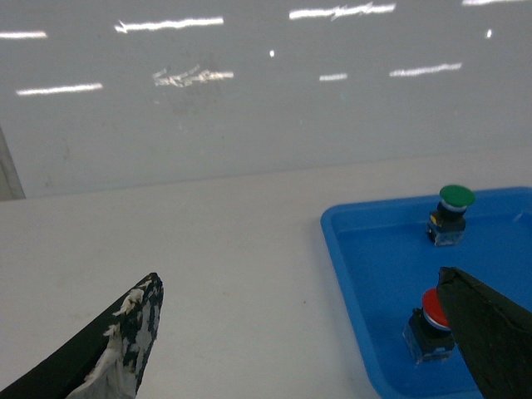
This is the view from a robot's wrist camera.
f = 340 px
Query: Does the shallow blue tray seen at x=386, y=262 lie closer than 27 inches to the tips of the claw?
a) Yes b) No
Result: a) Yes
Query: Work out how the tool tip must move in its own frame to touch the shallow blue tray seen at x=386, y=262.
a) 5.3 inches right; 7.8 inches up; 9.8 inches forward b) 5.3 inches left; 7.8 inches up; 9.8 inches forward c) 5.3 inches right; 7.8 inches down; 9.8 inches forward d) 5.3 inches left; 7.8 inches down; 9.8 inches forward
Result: c) 5.3 inches right; 7.8 inches down; 9.8 inches forward
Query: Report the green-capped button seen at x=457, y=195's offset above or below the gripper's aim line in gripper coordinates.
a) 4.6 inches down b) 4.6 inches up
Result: a) 4.6 inches down
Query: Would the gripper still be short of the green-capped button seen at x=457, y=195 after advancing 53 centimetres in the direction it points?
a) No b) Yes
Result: a) No
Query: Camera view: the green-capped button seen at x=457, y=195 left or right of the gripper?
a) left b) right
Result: b) right
